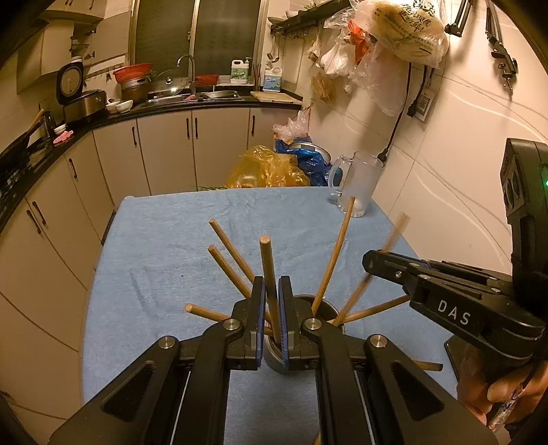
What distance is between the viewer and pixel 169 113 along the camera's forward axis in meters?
1.02

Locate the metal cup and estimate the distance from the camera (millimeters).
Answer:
(322, 308), 220 millimeters

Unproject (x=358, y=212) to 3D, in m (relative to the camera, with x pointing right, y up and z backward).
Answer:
(0.218, 0.041, -0.506)

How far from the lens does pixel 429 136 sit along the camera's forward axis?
0.45 m

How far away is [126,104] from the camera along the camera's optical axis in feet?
3.00

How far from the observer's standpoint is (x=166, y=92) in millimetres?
1302

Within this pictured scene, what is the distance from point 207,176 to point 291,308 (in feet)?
4.82

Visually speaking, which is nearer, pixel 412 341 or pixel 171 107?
pixel 412 341

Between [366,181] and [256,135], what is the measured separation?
104.6cm

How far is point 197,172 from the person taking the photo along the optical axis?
1.37m

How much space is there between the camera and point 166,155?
3.985 ft

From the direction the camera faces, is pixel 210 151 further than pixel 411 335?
Yes

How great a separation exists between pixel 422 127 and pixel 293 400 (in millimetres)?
724

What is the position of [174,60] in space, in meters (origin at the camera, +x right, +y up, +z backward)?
(-0.803, 1.380, -1.172)

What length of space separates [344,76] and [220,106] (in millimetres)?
749

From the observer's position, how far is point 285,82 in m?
1.34

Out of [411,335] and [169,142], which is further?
[169,142]

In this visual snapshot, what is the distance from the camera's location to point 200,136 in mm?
1196
